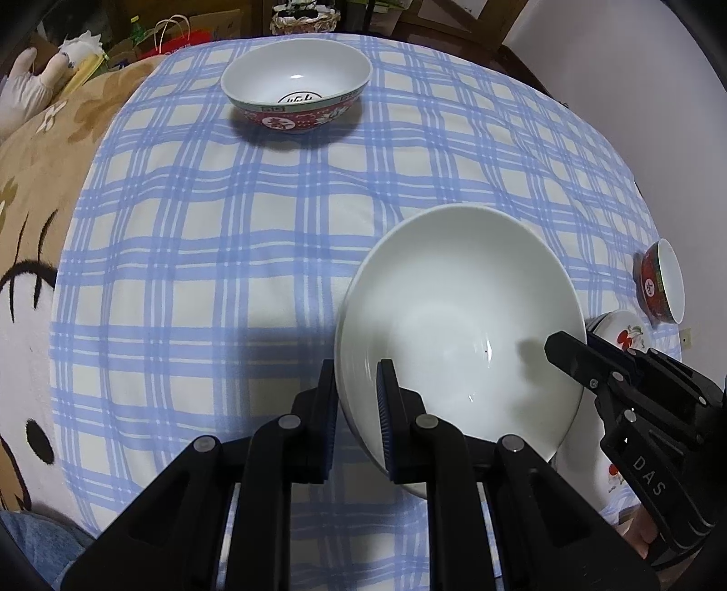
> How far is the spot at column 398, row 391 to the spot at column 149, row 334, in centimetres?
14.6 centimetres
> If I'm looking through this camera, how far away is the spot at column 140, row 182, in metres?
0.151 metres
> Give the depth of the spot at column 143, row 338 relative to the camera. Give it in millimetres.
132 millimetres
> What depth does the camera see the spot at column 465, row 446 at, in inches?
2.5 inches
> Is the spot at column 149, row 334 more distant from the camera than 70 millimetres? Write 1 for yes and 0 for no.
1
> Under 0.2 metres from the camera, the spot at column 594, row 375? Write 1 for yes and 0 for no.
1
